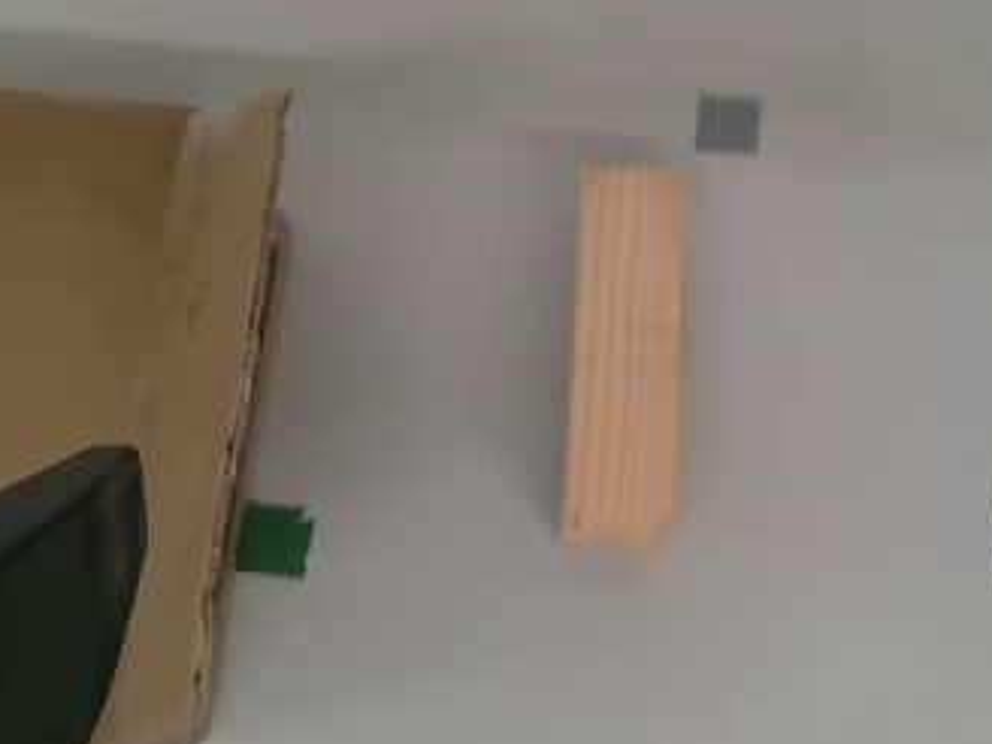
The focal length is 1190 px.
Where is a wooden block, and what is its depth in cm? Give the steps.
Position in the image: (630, 264)
Endpoints: (618, 544), (637, 170)
Apparent size = √((637 - 618)² + (544 - 170)²) = 374 px
Physical size ≈ 12.5 cm
Depth = focal length × physical size / apparent size = 1190 × 12.5 / 374 = 39.8 cm
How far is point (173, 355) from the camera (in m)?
0.325
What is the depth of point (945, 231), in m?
0.455
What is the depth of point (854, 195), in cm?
46.2
